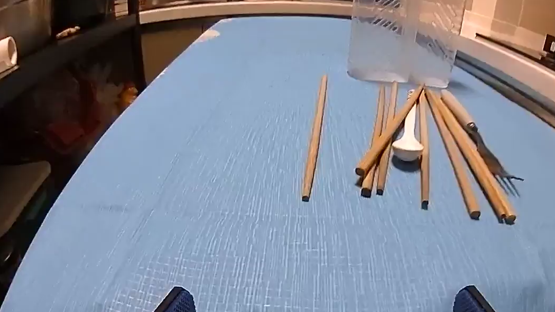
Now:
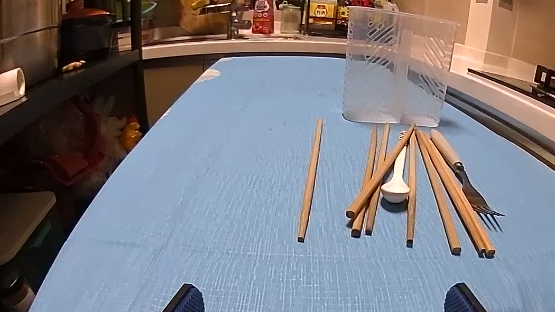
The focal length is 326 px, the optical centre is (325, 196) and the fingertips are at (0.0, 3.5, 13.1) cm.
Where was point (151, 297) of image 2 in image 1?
[137, 265]
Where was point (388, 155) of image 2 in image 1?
[398, 113]
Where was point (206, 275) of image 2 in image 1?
[199, 239]
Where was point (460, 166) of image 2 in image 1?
[473, 126]
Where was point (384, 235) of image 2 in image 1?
[397, 195]
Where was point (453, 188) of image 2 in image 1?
[467, 149]
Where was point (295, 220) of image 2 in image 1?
[298, 178]
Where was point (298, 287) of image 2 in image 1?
[303, 252]
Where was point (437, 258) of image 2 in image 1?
[455, 222]
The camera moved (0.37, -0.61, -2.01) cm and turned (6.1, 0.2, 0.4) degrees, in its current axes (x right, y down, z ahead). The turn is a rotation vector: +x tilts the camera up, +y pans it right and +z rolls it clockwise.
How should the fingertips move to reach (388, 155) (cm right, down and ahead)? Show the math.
Match in image 1: (398, 113)
Lens distortion: small
With the camera's turn undone = (398, 113) rotated by (-6.1, -0.2, -0.4) degrees = (395, 149)
Disparity in x = 395 − 388 = 7 px, too small to triangulate
Depth by eye ≈ 31.2 cm
Right of the camera = (x − centre x) × depth / focal length = (388 − 325) × 31.2 / 326 = 6.0 cm
Down from the camera = (y − centre y) × depth / focal length = (155 − 196) × 31.2 / 326 = -3.9 cm
Offset = (right, down, depth) − fingertips = (6.0, -3.9, 31.2) − (0.0, 3.5, 13.1) = (6.0, -7.4, 18.1) cm
Between the fingers? no
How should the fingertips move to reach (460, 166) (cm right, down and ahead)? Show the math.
Match in image 1: (473, 126)
Lens distortion: too large to triangulate
Depth by eye ≈ 30.6 cm
Right of the camera ≈ 13.5 cm
Down from the camera ≈ -3.1 cm
Offset = (right, down, depth) − fingertips = (13.5, -3.1, 30.6) − (0.0, 3.5, 13.1) = (13.5, -6.6, 17.5) cm
Between the fingers? no
